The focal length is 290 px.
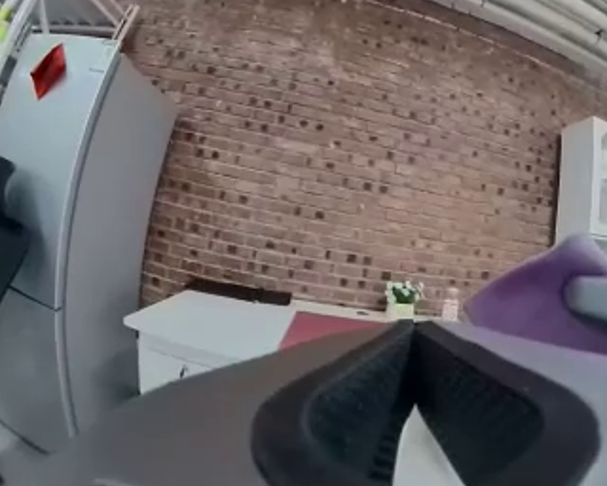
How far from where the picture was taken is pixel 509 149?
125.0 cm

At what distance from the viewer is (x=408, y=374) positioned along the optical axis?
10.5cm

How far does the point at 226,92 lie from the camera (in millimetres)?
1372

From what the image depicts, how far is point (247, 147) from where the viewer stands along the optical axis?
54.43 inches

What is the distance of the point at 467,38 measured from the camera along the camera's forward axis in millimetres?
1218

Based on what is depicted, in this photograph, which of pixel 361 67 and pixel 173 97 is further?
pixel 173 97

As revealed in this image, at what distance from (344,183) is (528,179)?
1.072 m

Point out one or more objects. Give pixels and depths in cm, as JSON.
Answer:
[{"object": "cloth", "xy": [566, 297], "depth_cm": 14.2}, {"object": "brick wall", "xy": [342, 160], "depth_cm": 134.5}]

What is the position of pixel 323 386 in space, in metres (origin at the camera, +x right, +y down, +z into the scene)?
(0.003, 0.037, 0.074)

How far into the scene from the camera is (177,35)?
1.376m

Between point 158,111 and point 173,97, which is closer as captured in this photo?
point 158,111

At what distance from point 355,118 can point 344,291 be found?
848 mm

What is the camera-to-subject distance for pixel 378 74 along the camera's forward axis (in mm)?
1292

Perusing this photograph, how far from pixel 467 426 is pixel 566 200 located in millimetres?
1747

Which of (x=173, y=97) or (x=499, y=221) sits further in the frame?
(x=173, y=97)

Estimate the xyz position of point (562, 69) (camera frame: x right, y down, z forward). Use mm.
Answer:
(1676, -1160, 1152)

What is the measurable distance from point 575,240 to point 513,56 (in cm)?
188.3

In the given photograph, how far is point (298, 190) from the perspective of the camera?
137.6cm
